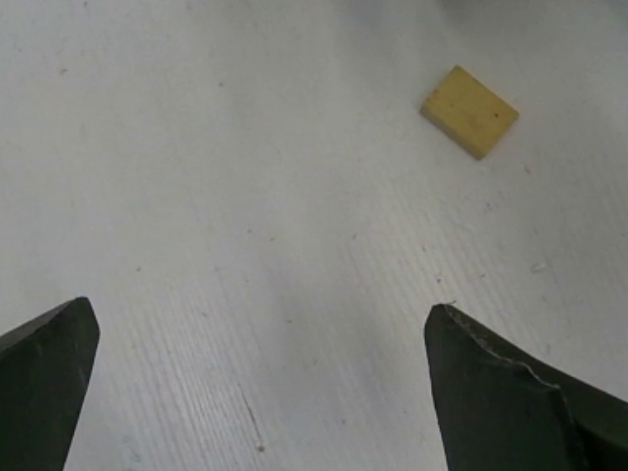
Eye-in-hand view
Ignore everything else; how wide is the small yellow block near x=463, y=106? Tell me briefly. I'd put it at 3.1 cm.
